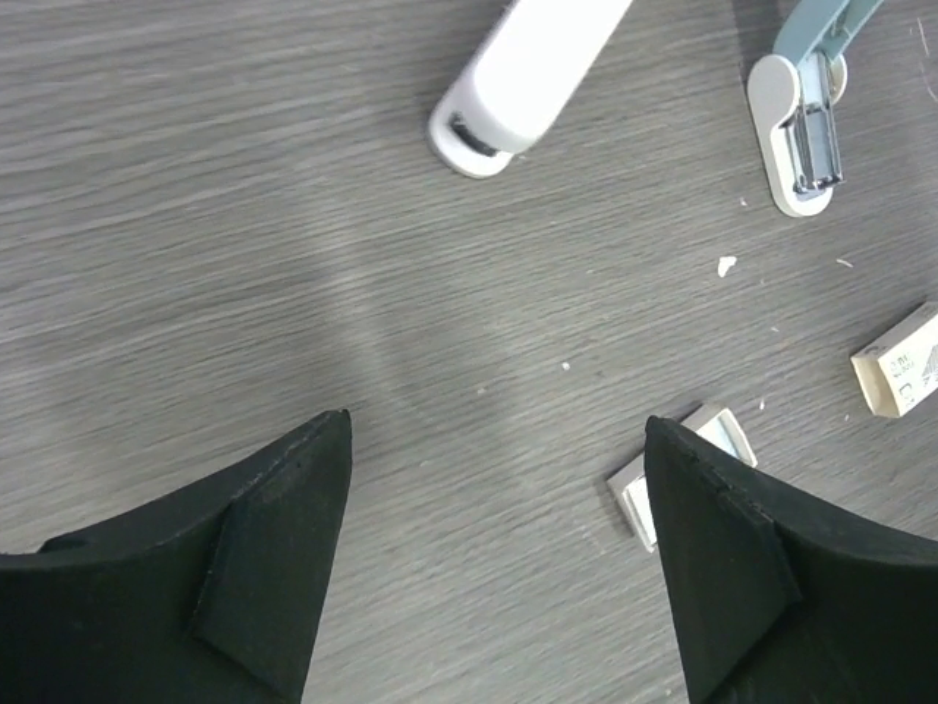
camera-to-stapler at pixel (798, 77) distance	24cm
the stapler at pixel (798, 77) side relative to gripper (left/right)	right
